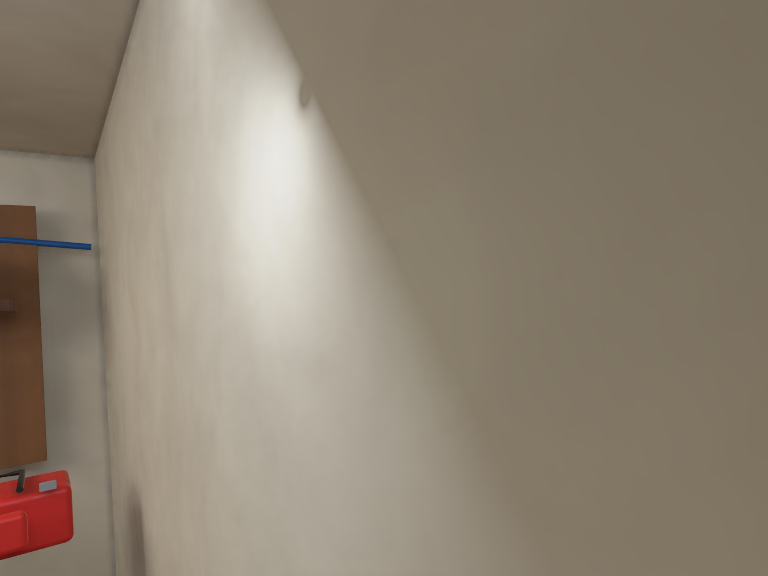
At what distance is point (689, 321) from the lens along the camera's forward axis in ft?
0.916

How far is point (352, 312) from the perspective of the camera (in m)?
0.581

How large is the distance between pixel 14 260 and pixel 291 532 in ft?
8.685

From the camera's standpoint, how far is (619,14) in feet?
1.003

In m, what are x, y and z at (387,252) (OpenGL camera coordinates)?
(0.004, 0.037, -0.518)

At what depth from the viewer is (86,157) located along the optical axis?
2963mm

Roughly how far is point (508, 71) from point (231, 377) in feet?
2.556

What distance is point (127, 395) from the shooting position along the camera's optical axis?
2.193m

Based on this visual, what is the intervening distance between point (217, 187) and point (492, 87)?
28.79 inches

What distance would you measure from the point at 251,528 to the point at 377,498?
0.466 meters

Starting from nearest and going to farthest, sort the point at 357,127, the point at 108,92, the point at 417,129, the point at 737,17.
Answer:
1. the point at 737,17
2. the point at 417,129
3. the point at 357,127
4. the point at 108,92

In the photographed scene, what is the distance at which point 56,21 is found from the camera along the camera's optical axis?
1.674 metres

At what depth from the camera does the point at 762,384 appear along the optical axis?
0.252 m

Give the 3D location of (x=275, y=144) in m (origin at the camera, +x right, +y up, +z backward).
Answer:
(-0.161, 0.213, -0.747)

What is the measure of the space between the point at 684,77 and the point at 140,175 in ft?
5.797

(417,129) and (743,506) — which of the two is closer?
(743,506)

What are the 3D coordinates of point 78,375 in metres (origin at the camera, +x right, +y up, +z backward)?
(-1.733, -0.496, -2.852)

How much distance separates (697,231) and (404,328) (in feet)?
0.918

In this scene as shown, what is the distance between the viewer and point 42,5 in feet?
5.210

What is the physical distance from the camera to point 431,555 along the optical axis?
47.7 centimetres

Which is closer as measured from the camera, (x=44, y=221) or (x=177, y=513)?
(x=177, y=513)

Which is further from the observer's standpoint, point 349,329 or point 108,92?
point 108,92

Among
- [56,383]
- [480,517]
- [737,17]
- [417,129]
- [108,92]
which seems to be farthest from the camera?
[56,383]
